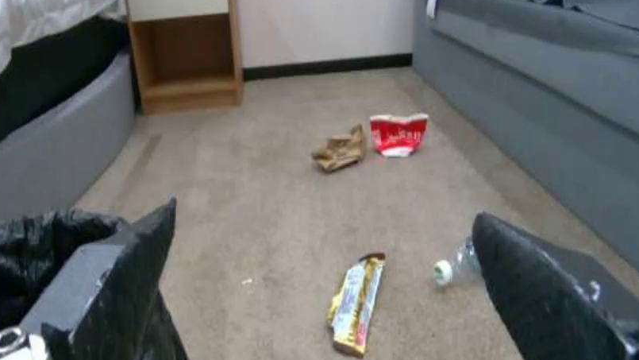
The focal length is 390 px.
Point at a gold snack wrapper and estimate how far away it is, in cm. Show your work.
Pixel: (350, 313)
Edge pixels: (342, 352), (363, 258)
Apparent size = √((363 - 342)² + (352 - 258)²) = 96 px
Actual size ≈ 17.6 cm
Distance = focal length · actual size / apparent size = 390 · 17.6 / 96 = 71.5 cm
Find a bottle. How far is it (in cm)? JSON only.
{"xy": [464, 269], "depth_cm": 72.3}
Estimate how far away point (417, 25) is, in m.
1.741
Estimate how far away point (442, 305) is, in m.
0.687
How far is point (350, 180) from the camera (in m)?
1.050
